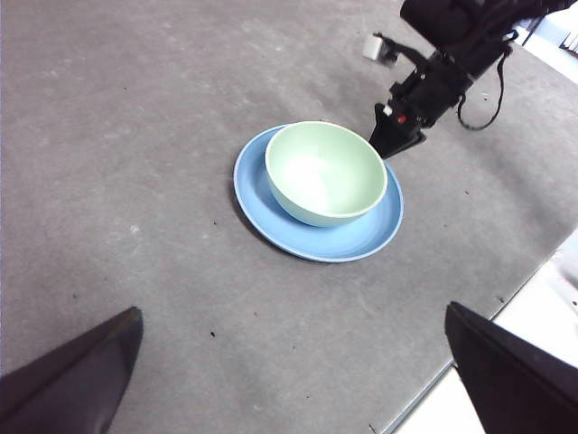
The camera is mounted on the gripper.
[request] Check whether the distance from the camera to the spot at 343,352 is below 690mm.
[reply] Yes.
[request] Quick one: depth of the spot at 421,364?
[reply] 394mm.
[request] What is the Euclidean distance between the spot at 291,289 and the spot at 116,62?
[reply] 404mm.
[request] Is it the spot at 116,62 or the spot at 291,289 that's closer to the camera?
[reply] The spot at 291,289.
[request] Camera distance of the spot at 428,300?
[reply] 440mm.
[request] Work out how far the spot at 240,351 is from the camera's viewpoint.
[reply] 363mm.
[request] Could you estimate how far the spot at 247,350 is from the camera?
[reply] 364mm.
